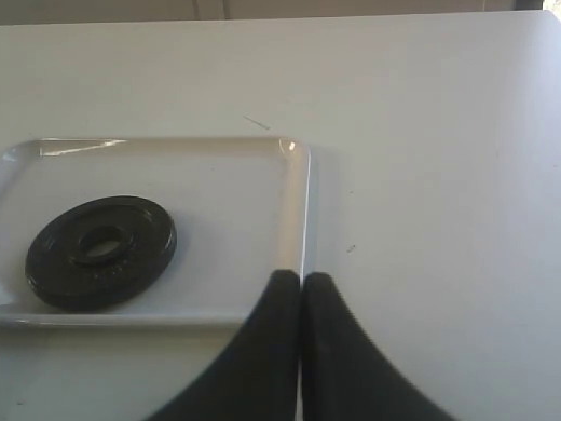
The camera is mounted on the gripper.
The approach depth from the fingertips to the white tray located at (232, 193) is about 29 cm.
With the gripper as reference, the white tray sits to the left.
From the hand's current position, the black disc is to the left.
